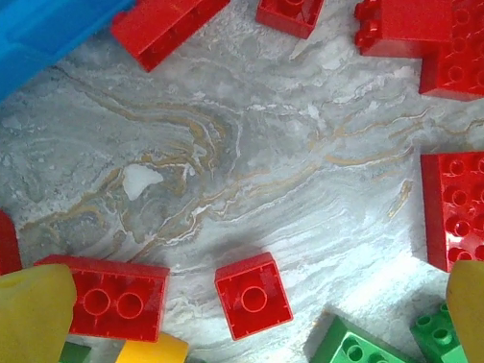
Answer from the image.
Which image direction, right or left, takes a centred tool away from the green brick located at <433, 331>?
Left
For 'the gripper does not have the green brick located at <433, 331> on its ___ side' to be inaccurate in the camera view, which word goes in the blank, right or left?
Right
